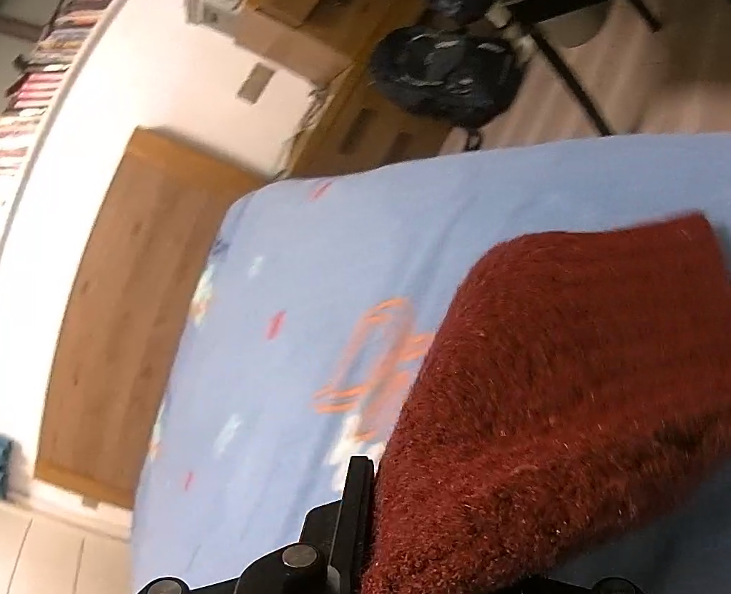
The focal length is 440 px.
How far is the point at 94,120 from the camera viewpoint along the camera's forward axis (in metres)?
1.39

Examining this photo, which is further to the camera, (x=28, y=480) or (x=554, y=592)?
(x=28, y=480)

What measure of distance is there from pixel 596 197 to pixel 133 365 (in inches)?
70.05

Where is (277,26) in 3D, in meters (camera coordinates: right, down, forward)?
(-0.298, -0.890, 1.236)

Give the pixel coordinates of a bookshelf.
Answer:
[8, 164]

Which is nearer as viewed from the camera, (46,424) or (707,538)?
(707,538)

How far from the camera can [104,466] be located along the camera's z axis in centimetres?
161.5

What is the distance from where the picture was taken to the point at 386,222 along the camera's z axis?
38.5 centimetres

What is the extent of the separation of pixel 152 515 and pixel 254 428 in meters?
0.87

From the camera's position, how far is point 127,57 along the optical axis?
1372 millimetres

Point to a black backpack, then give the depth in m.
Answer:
(444, 71), 1.210 m

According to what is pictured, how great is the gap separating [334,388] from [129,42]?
174.6 cm

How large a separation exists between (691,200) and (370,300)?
0.817 feet

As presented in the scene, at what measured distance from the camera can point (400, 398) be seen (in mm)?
258

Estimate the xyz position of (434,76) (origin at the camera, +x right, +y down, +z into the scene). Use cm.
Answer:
(19.6, -67.4, 122.2)

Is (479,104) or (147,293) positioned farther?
(147,293)

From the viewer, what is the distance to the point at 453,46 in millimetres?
1213

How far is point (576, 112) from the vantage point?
37.37 inches

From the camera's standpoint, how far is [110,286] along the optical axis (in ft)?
4.97
